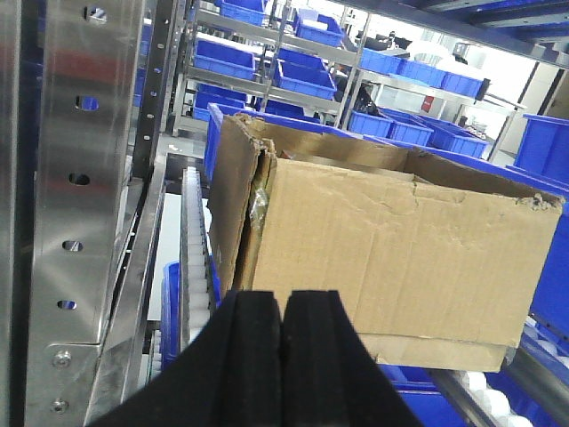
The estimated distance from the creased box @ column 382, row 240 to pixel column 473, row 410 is 8.4 in.
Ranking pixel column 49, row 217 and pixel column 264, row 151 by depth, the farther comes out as pixel column 264, row 151.
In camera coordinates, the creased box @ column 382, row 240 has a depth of 15.4 in.
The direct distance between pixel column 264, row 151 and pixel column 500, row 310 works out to 11.7 in.
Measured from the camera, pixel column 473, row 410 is 17.6 in away.
